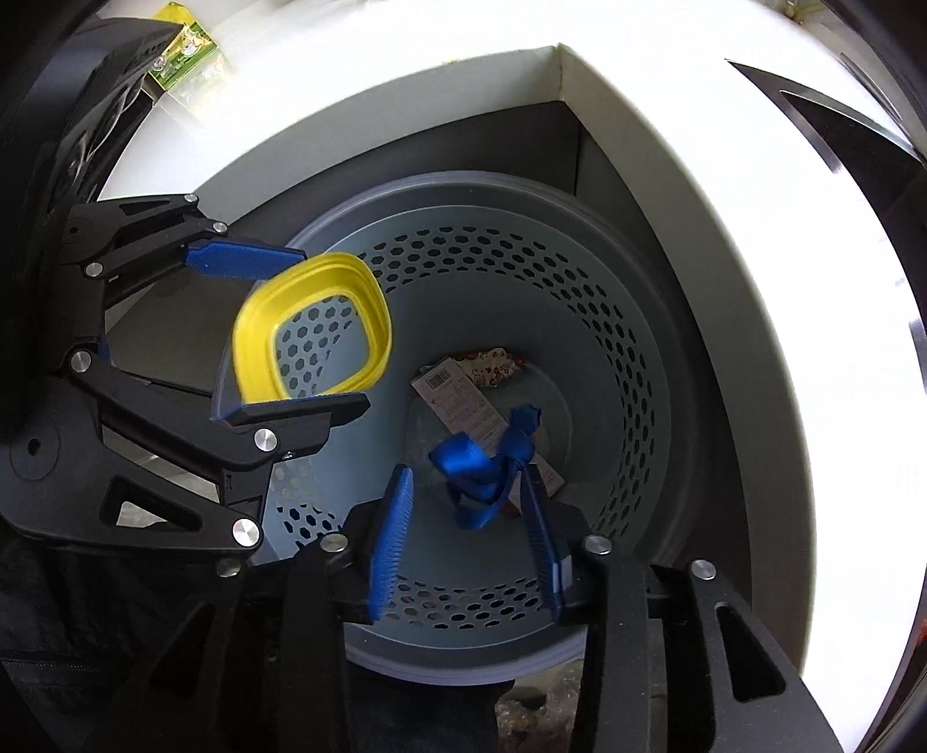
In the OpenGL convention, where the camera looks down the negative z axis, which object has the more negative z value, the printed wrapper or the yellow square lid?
the printed wrapper
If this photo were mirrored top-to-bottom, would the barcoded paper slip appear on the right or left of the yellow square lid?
right
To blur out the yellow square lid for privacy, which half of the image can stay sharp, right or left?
right
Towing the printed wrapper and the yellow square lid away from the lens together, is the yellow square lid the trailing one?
yes
